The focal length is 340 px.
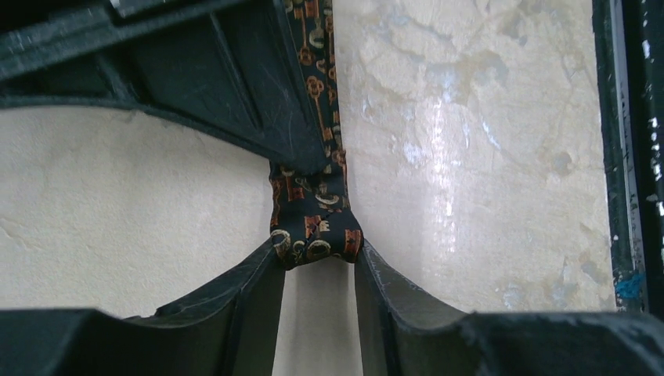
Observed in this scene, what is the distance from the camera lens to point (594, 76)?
18.8 cm

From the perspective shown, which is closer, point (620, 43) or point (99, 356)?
point (99, 356)

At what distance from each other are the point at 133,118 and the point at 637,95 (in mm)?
276

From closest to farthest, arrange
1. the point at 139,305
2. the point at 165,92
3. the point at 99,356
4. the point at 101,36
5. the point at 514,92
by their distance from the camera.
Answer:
1. the point at 99,356
2. the point at 101,36
3. the point at 165,92
4. the point at 139,305
5. the point at 514,92

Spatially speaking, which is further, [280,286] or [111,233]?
[111,233]

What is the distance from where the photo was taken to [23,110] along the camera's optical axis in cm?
17.9

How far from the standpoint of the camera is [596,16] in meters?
0.195

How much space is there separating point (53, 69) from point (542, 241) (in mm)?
216

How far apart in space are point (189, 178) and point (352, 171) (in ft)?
0.279

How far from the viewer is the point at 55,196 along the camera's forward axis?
0.172 m

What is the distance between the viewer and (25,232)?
16.9 centimetres

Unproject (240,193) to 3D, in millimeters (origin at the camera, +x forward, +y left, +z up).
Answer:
(174, 49, -2)

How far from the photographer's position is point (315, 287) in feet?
0.547

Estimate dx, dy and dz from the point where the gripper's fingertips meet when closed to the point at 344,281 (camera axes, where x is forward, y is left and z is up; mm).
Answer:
(19, -12, -21)

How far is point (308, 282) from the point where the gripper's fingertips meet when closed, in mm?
29

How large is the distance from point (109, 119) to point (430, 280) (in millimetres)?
188

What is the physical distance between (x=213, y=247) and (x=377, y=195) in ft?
0.286

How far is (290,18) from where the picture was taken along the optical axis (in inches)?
6.92

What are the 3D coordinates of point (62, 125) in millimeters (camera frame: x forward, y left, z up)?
(178, 146, 34)

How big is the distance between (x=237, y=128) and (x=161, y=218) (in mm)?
73

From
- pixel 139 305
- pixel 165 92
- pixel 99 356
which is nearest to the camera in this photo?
pixel 99 356

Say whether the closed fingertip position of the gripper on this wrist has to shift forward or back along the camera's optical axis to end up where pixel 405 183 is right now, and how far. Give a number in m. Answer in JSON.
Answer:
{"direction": "forward", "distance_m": 0.028}

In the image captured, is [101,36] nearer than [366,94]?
Yes

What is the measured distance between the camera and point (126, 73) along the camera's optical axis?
113mm

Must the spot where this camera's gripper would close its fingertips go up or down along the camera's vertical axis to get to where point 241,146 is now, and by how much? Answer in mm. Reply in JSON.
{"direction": "up", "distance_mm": 42}

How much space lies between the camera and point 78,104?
0.109 metres

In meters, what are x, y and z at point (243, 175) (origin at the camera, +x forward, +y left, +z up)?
(0.175, 0.048, 0.007)
